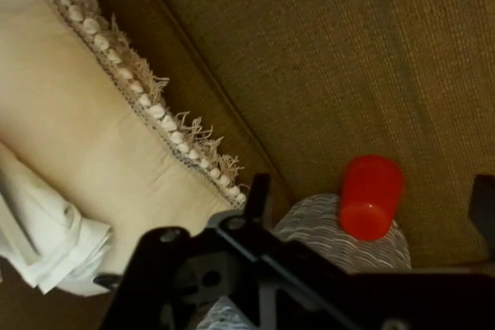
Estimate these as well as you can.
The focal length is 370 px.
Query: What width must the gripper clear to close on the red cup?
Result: approx. 6.6cm
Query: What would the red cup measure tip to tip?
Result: approx. 10.3cm
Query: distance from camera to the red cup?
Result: approx. 43.0cm
